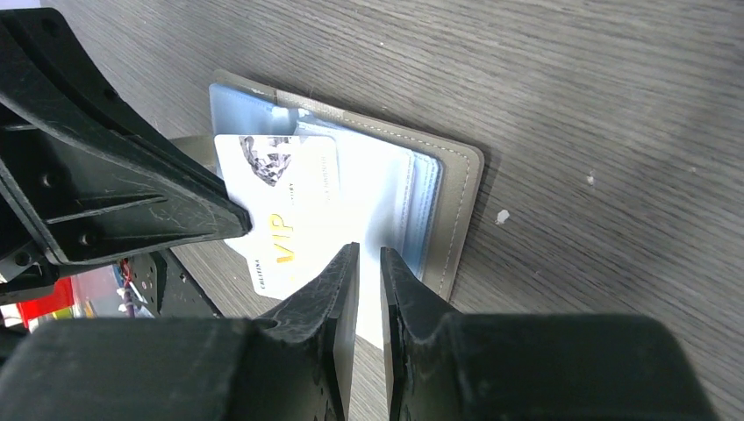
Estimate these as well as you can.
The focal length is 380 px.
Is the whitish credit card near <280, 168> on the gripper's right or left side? Left.
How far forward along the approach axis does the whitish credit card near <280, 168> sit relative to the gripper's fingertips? 3.2 cm.
